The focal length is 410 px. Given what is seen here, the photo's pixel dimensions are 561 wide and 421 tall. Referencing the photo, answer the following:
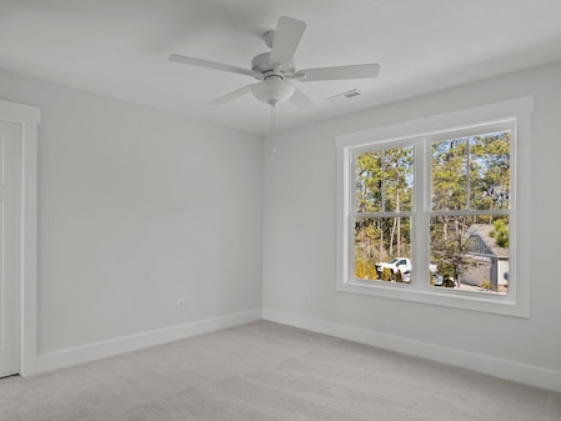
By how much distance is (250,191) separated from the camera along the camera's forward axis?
533 centimetres

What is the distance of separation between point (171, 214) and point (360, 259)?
2.16m

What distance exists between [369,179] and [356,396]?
2.36m

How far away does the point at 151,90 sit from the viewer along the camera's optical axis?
3771 millimetres

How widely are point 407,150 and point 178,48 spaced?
246 cm

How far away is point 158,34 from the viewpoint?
2723 mm

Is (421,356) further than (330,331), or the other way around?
(330,331)

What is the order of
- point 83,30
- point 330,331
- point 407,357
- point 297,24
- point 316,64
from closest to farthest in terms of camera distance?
point 297,24 < point 83,30 < point 316,64 < point 407,357 < point 330,331

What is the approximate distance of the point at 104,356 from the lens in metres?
3.79

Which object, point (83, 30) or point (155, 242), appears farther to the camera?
point (155, 242)

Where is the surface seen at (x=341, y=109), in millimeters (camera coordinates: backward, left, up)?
(-4380, -648, 1071)

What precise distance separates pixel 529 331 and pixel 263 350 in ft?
7.67

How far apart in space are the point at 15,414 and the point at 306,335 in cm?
286

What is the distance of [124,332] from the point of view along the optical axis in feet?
13.1

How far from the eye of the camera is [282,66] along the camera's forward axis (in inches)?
102

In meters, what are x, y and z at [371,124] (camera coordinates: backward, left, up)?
(-4.35, -0.96, 0.91)

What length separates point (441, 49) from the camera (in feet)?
9.84

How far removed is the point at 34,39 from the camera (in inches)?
109

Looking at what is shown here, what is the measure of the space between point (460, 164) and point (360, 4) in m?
2.01

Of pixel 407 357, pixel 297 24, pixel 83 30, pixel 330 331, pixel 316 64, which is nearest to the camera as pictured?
pixel 297 24

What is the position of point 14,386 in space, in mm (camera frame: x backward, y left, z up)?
(-3070, 2080, -1377)

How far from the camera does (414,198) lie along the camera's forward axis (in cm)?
413

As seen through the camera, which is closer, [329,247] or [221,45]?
[221,45]
